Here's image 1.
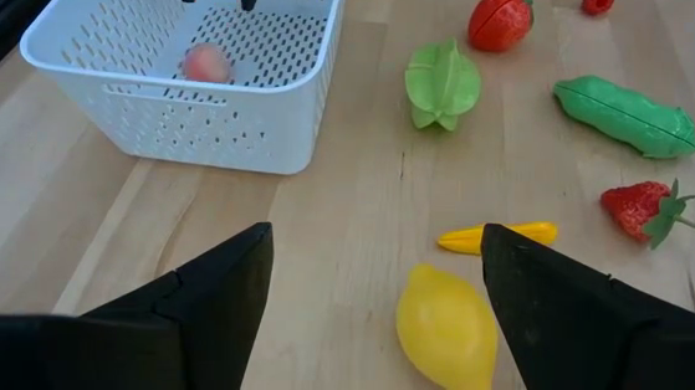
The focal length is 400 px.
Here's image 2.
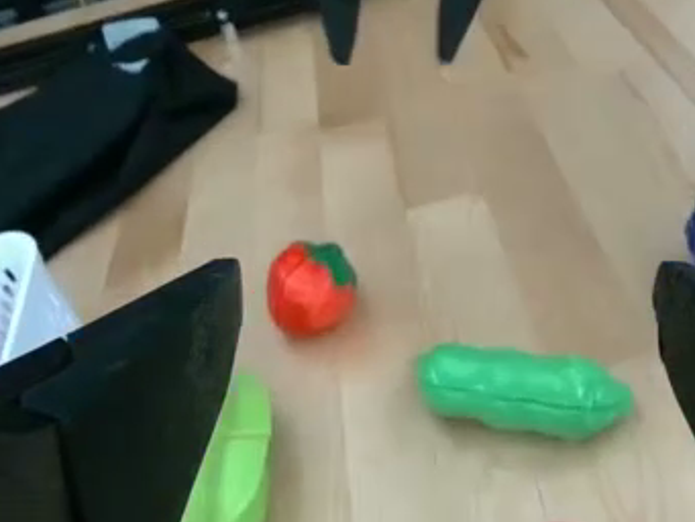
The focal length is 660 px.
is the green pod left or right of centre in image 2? right
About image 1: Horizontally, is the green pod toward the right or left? right
